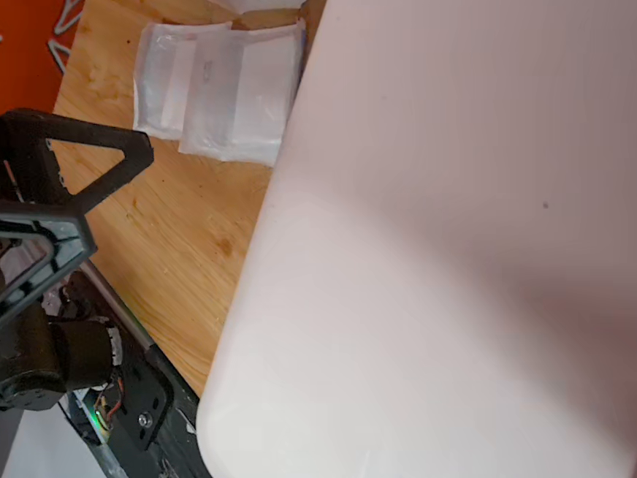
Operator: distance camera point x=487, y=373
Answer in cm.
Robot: 14.6 cm
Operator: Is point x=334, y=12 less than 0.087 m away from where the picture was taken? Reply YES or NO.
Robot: NO
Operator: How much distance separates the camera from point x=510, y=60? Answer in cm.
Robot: 15.2 cm
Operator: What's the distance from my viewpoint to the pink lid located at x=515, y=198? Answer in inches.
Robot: 5.8 in
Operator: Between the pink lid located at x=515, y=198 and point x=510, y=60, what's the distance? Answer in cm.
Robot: 3.5 cm
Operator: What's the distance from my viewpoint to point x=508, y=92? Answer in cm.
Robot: 15.1 cm
